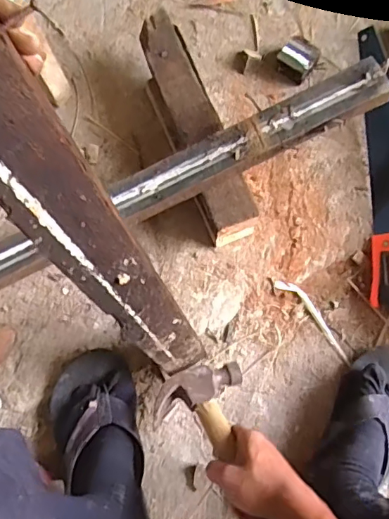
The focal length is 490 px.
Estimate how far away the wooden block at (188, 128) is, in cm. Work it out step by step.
Endpoints: (146, 19), (241, 239)
True size ~ 33.5 cm
Size in pixels = sqrt((241 - 146)**2 + (239 - 19)**2) = 240 px
Depth = focal length * true size / size in pixels = 490 * 33.5 / 240 = 68.4 cm
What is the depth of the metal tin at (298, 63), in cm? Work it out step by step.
Endpoints: (309, 42), (285, 75)
True size ~ 6.2 cm
Size in pixels = sqrt((309 - 285)**2 + (75 - 42)**2) = 41 px
Depth = focal length * true size / size in pixels = 490 * 6.2 / 41 = 74.1 cm
